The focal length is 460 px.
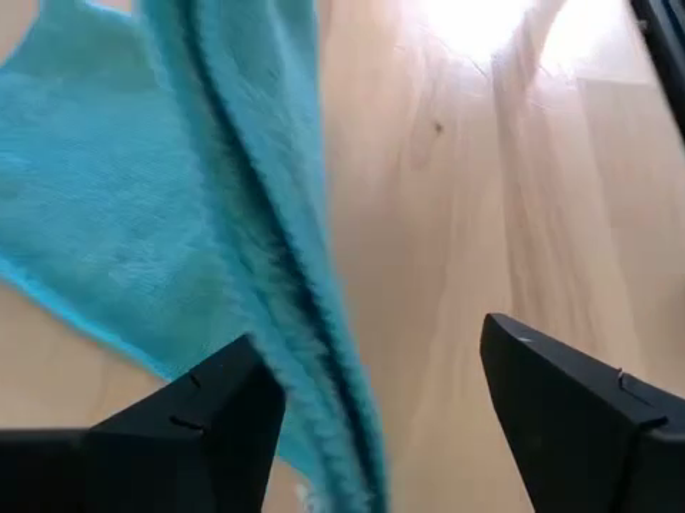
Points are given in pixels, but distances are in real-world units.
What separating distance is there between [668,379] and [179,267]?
185mm

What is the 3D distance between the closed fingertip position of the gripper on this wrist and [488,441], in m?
0.069

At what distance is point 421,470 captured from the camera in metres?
0.144

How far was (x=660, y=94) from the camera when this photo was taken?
0.834ft

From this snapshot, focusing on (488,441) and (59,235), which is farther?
(59,235)

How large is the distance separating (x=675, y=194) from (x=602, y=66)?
96 millimetres

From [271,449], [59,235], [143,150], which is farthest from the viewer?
[143,150]

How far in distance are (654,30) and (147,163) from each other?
306mm

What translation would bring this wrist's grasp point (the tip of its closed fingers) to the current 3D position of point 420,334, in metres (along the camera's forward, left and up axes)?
(0.060, -0.019, -0.008)

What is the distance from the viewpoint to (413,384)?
15.9cm

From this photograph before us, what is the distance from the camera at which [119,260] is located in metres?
0.177

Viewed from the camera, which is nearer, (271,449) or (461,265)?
(271,449)

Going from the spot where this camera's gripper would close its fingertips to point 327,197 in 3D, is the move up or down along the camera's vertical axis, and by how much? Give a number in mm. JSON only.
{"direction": "up", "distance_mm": 46}

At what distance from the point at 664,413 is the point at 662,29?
30.9cm

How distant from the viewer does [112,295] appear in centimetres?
16.9

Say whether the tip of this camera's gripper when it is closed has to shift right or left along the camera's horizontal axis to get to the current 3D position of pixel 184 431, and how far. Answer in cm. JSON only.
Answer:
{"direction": "left", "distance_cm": 3.0}

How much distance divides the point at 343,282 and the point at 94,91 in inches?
6.30

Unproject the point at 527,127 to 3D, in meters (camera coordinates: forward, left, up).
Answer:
(0.232, -0.093, 0.065)

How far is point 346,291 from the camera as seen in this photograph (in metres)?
0.177

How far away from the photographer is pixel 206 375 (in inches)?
2.93

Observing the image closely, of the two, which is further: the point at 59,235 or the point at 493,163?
the point at 493,163

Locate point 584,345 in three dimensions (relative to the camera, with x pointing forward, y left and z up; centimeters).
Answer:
(17.0, -9.0, -3.3)

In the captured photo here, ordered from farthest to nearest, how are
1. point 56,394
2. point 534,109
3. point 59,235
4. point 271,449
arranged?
point 534,109 > point 59,235 > point 56,394 > point 271,449

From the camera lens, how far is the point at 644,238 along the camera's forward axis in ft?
0.652

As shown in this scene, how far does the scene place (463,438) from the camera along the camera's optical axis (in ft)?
0.493

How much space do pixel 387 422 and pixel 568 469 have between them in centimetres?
8.6

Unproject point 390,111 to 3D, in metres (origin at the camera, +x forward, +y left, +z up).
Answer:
(0.232, -0.024, 0.073)
